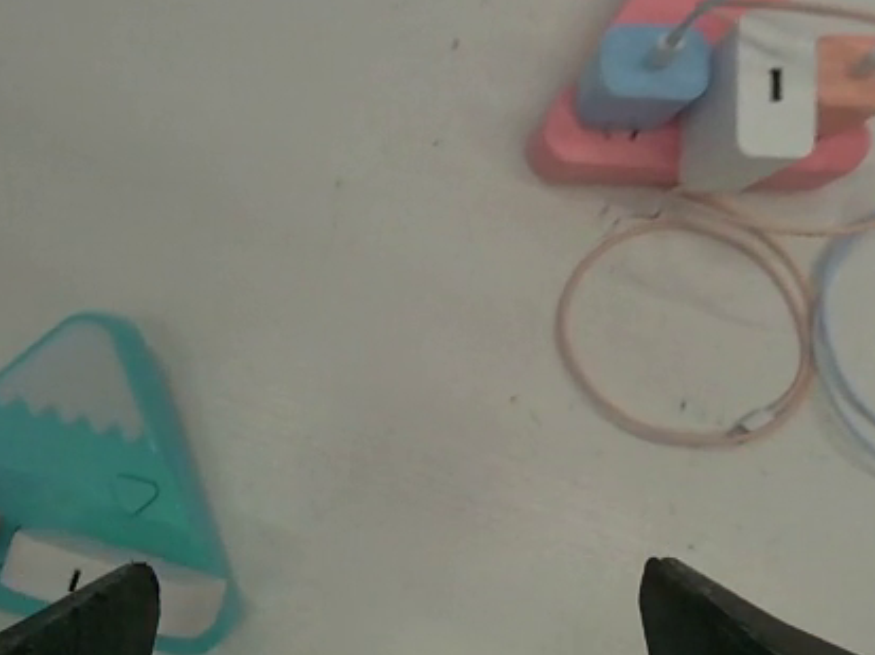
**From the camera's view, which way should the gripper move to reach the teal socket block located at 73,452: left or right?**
left

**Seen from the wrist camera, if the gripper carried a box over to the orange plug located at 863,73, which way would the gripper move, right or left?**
right

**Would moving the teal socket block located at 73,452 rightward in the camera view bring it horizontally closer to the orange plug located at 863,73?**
yes

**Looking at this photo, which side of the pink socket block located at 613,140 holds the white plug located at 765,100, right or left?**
right

